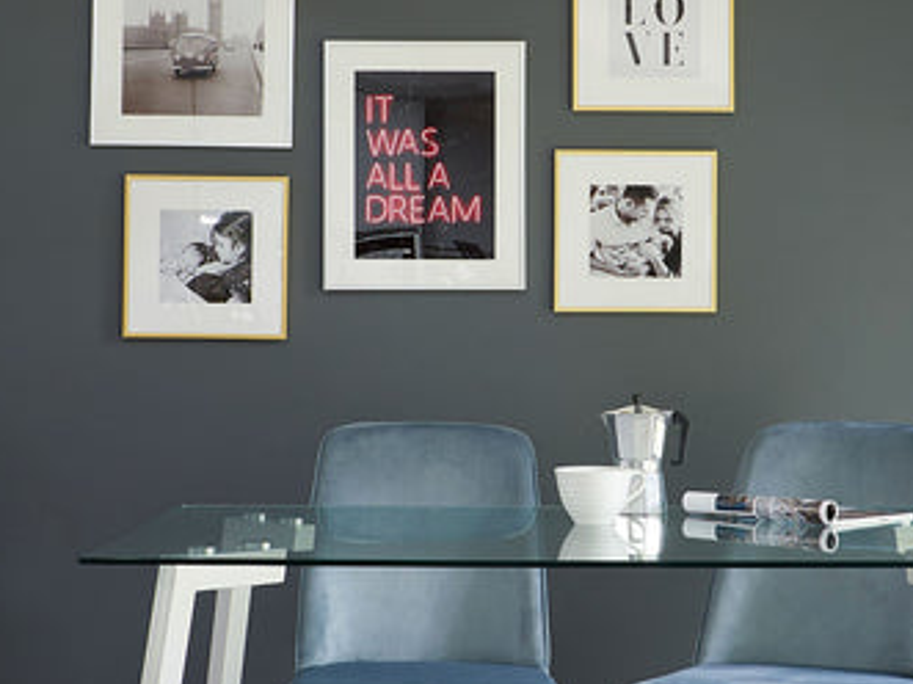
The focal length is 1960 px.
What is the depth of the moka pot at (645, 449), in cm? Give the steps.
Edges: (639, 396), (639, 515)
Physical span ≈ 19.2 cm
Span in pixels = 515 − 396 = 119 px
Distance = focal length × physical span / span in pixels = 1960 × 19.2 / 119 = 316.2 cm
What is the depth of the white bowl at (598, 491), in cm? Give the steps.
Edges: (557, 494), (640, 494)
Physical span ≈ 12.7 cm
Span in pixels = 640 − 557 = 83 px
Distance = focal length × physical span / span in pixels = 1960 × 12.7 / 83 = 299.9 cm
